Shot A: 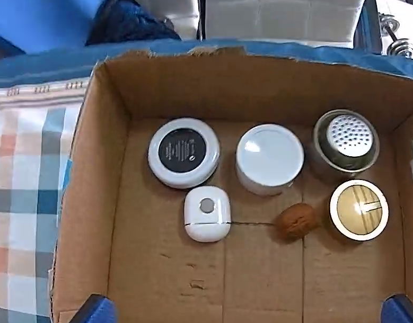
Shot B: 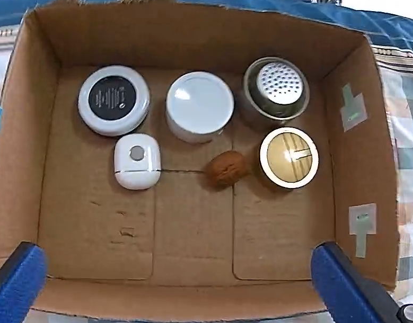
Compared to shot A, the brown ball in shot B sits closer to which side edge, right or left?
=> Left.
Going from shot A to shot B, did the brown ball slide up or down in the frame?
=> Up.
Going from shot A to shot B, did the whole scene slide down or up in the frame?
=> Up.
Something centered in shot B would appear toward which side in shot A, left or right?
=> Right.
